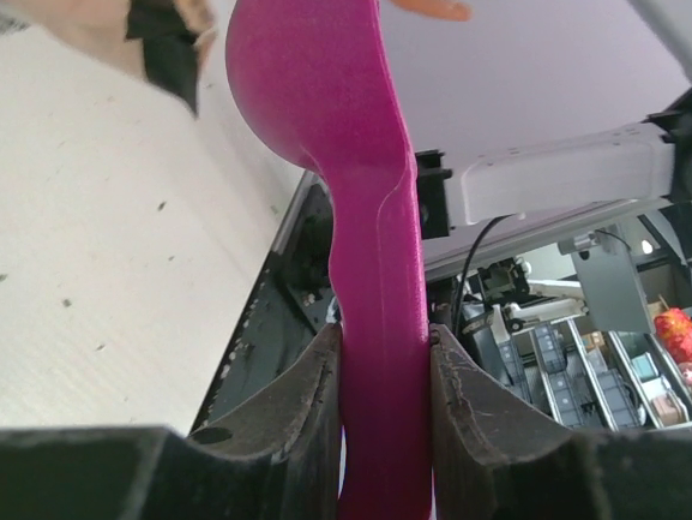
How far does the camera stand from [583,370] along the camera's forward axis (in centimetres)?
428.3

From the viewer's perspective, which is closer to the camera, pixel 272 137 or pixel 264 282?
pixel 272 137

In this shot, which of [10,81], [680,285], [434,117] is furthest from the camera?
[680,285]

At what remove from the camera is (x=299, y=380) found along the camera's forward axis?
0.102 metres

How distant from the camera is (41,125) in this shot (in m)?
0.268

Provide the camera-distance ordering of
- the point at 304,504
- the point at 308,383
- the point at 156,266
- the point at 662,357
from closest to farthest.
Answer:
the point at 304,504 → the point at 308,383 → the point at 156,266 → the point at 662,357

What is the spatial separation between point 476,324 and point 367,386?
30.10 inches

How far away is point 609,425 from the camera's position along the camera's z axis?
390.7 cm

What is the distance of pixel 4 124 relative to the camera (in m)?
0.247

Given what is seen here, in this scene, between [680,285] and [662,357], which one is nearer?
[662,357]

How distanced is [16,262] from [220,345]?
0.444ft

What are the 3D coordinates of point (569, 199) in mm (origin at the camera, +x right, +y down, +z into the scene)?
(198, -53, 442)

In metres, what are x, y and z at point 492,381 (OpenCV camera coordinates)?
(0.029, 0.024, 0.098)

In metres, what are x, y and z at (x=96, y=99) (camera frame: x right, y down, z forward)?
(-0.142, -0.092, 0.311)

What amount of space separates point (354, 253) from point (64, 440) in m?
0.094

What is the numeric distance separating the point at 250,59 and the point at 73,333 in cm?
17.3

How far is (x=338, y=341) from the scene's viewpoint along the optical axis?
12.6 cm

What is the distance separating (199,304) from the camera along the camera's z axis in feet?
1.098

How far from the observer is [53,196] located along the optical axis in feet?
0.850

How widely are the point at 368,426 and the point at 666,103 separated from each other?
789 millimetres

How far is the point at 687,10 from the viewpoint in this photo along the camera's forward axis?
1.184 ft

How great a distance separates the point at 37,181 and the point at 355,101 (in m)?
0.196

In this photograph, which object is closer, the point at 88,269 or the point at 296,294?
the point at 88,269
